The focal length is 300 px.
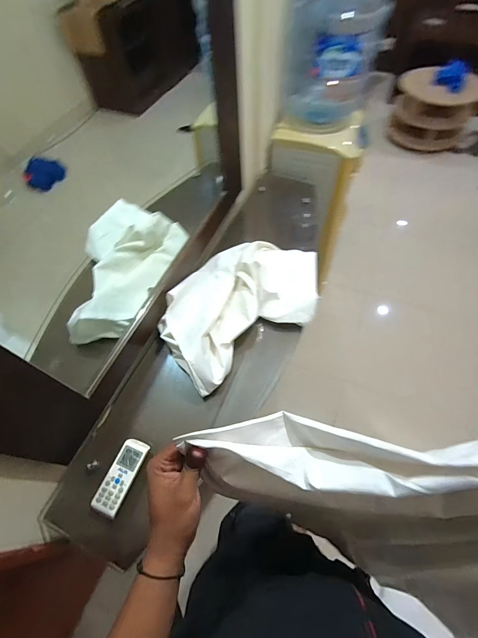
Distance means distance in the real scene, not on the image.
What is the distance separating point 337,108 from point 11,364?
1240mm

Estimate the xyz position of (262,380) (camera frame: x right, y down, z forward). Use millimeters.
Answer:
(60, 157, 770)

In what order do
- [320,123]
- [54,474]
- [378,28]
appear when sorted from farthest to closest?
[320,123]
[378,28]
[54,474]

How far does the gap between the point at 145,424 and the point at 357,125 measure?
126.9 cm

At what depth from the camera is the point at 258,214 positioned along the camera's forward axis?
1.459 meters

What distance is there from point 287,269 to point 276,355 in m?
0.230

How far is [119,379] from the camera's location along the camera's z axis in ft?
2.176

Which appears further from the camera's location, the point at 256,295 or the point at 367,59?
the point at 367,59

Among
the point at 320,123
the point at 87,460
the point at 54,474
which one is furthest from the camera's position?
the point at 320,123

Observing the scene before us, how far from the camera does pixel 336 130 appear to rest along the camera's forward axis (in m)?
1.196

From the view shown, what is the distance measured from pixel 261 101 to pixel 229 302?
2.274 feet

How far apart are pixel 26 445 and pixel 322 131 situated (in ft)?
4.403

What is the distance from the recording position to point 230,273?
2.769 ft

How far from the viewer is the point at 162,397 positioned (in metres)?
0.698

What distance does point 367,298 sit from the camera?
2.084 m

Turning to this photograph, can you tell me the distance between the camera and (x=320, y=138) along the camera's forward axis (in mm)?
1188

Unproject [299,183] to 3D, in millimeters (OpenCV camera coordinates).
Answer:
(239, -531, 1182)

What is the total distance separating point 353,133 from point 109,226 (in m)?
0.965

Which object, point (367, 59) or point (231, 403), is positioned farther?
point (367, 59)

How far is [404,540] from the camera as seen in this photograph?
17.20 inches

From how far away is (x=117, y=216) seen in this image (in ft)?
3.126

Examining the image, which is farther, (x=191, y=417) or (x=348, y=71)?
(x=348, y=71)

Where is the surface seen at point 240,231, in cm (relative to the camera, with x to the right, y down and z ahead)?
(0.5, -33.5, 115.9)
